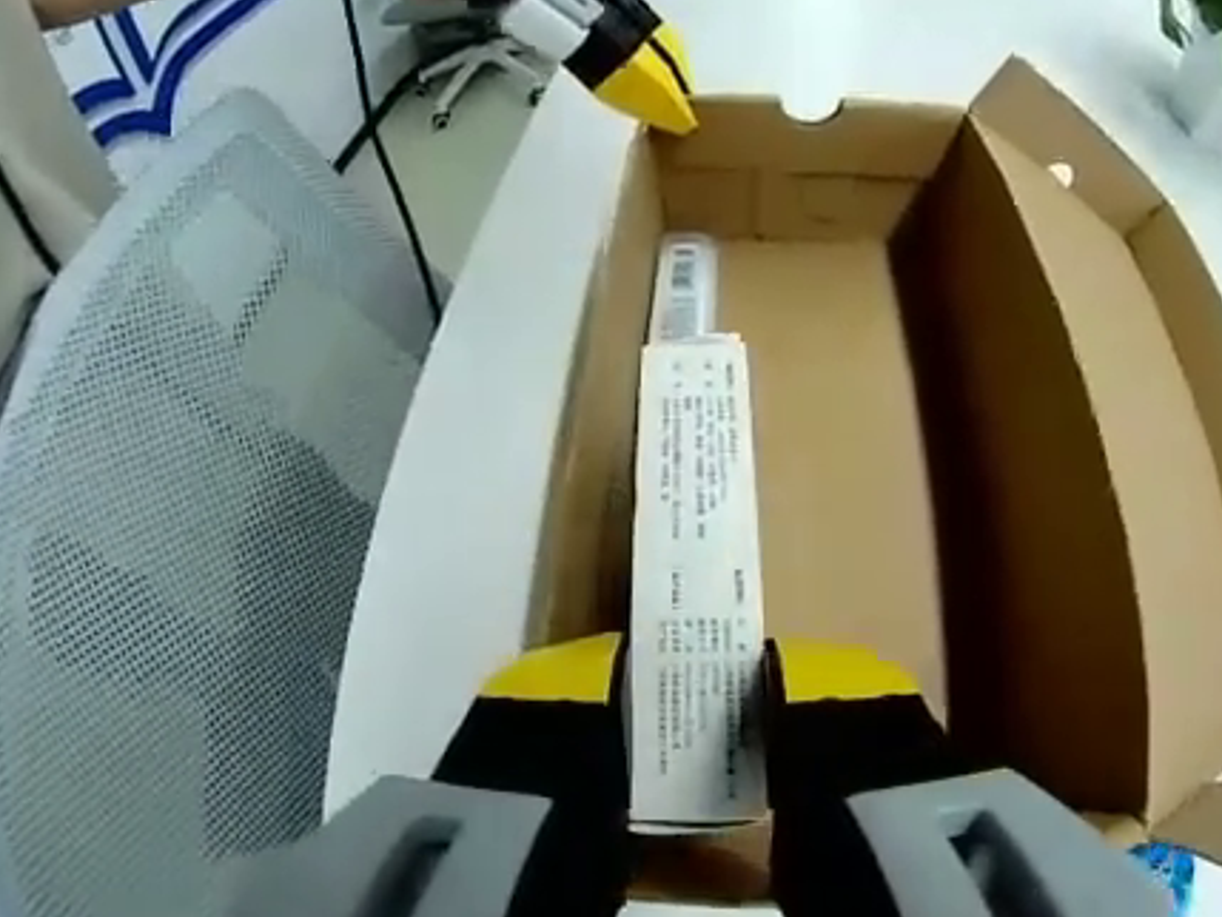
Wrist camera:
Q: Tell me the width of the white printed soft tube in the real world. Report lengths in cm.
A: The estimated width of the white printed soft tube is 3 cm.
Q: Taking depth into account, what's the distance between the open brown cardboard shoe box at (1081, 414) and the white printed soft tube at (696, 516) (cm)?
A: distance from the open brown cardboard shoe box to the white printed soft tube is roughly 13 cm
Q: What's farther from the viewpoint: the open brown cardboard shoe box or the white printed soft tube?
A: Between the white printed soft tube and the open brown cardboard shoe box, the one that lies farther from the camera is the open brown cardboard shoe box.
